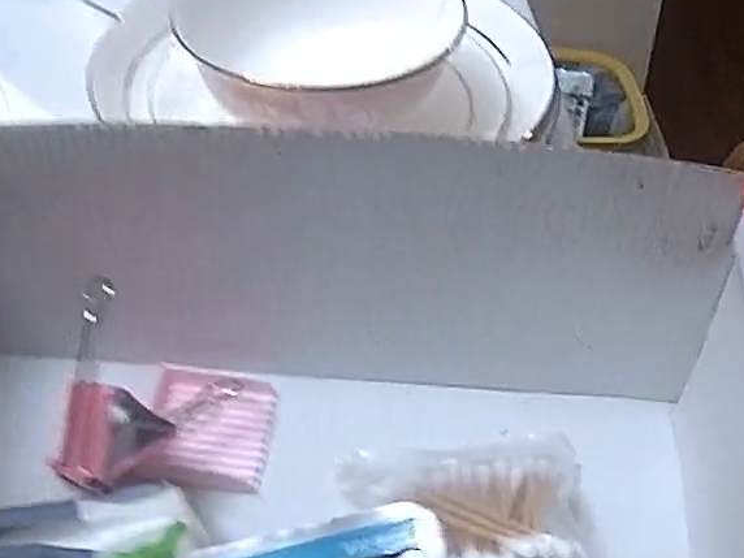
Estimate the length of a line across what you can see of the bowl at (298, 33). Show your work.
Real size ≈ 11.3 cm
Edge pixels: (172, 26), (459, 38)
Size in pixels = √((459 − 172)² + (38 − 26)²) = 287 px
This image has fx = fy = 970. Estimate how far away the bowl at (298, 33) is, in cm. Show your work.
Distance from the camera = focal length × real size ÷ size in pixels = 970 × 11.3 ÷ 287 = 38.2 cm
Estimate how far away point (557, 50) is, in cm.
134.5
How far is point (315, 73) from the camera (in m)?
0.398
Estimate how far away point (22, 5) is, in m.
0.560
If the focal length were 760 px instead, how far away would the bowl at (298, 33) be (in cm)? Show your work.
Distance from the camera = focal length × real size ÷ size in pixels = 760 × 11.3 ÷ 287 = 29.9 cm
